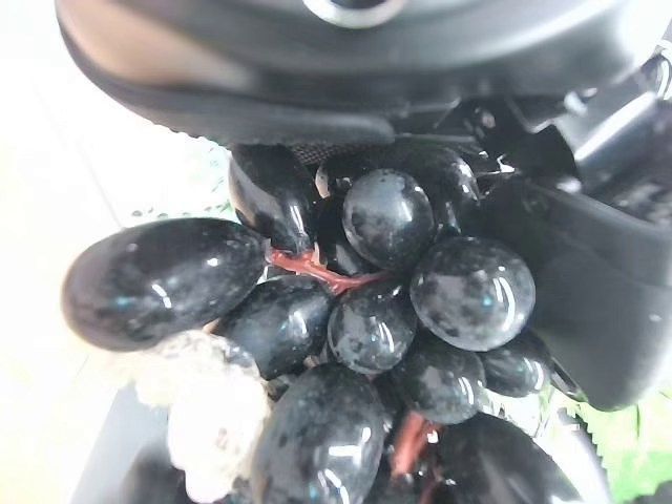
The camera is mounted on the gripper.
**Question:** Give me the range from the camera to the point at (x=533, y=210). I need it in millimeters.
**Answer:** 67 millimeters

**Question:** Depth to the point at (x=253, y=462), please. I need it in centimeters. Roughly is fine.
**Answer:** 7 centimeters

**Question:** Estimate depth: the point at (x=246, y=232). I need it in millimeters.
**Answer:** 74 millimeters

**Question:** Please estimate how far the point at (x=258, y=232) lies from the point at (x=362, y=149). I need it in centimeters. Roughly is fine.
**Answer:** 3 centimeters

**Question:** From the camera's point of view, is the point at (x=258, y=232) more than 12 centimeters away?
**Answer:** no

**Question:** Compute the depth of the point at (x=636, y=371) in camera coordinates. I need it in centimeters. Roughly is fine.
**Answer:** 7 centimeters

